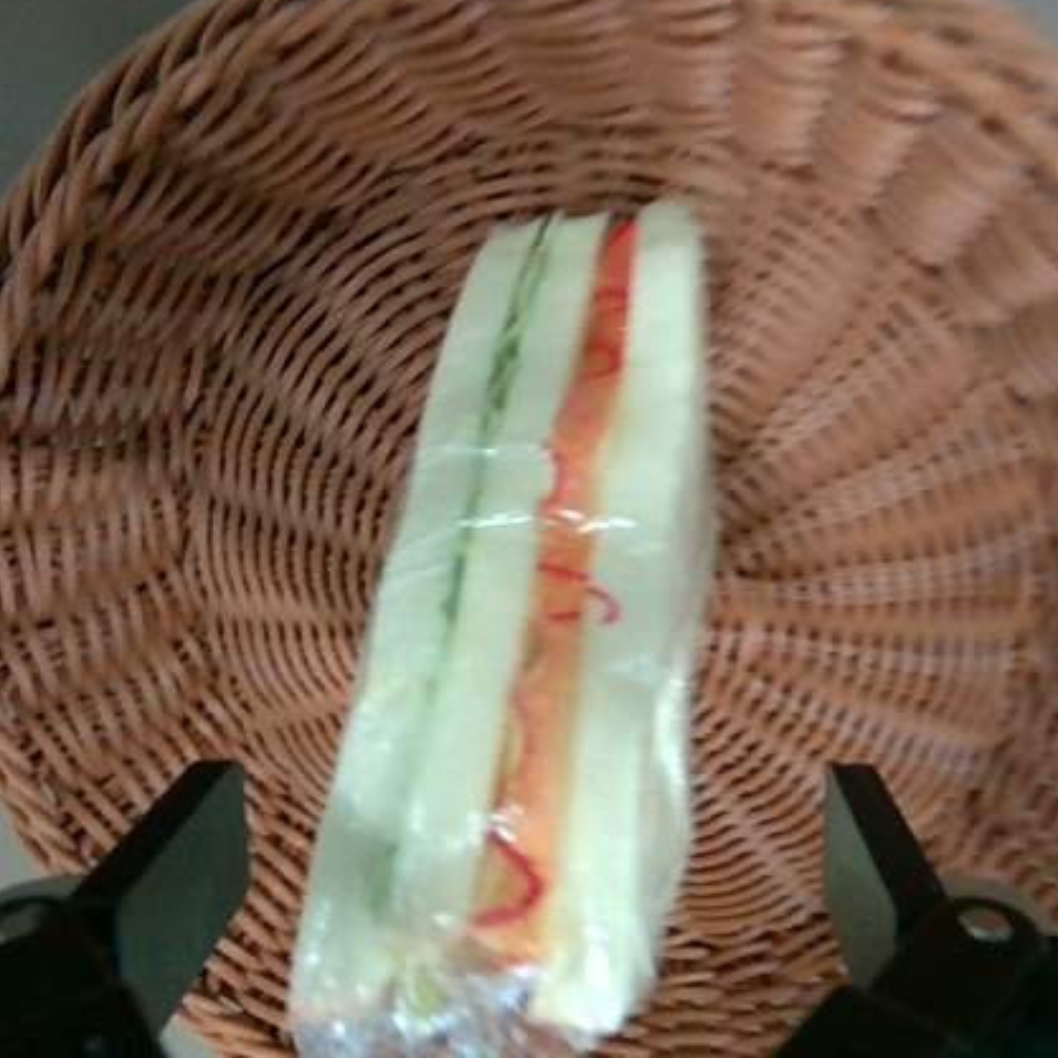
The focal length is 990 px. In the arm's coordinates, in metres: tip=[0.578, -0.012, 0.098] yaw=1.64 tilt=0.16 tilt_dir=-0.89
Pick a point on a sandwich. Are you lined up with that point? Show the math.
Sandwich: pixel (549, 678)
Where the gripper would land: (542, 777)
Error right in the image ≈ 0.002 m
Error up in the image ≈ 0.019 m
Image right, in the arm's axes = (cos(yaw), sin(yaw)) = (cos(1.64), sin(1.64)) = (-0.069, 0.998)
Image up, in the arm's axes = (-sin(yaw), cos(yaw)) = (-0.998, -0.069)
Move = error right × image right + error up × image up = 0.002 × (-0.069, 0.998) + 0.019 × (-0.998, -0.069) = (-0.019, 0.001) m
Goal = tip + move = (0.578, -0.012) + (-0.019, 0.001) = (0.559, -0.011) m
Distance to move = √((-0.019)² + 0.001²) = 0.019 m
Lined up (within 0.02 m)? 0.019 < 0.02, so yes
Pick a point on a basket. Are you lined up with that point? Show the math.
Basket: pixel (988, 501)
Where the gripper would land: (542, 777)
Error right in the image ≈ 0.087 m
Error up in the image ≈ 0.025 m
Image right, in the arm's axes = (cos(yaw), sin(yaw)) = (cos(1.64), sin(1.64)) = (-0.069, 0.998)
Image up, in the arm's axes = (-sin(yaw), cos(yaw)) = (-0.998, -0.069)
Move = error right × image right + error up × image up = 0.087 × (-0.069, 0.998) + 0.025 × (-0.998, -0.069) = (-0.031, 0.085) m
Goal = tip + move = (0.578, -0.012) + (-0.031, 0.085) = (0.547, 0.073) m
Distance to move = √((-0.031)² + 0.085²) = 0.090 m
Lined up (within 0.02 m)? 0.090 ≥ 0.02, so no
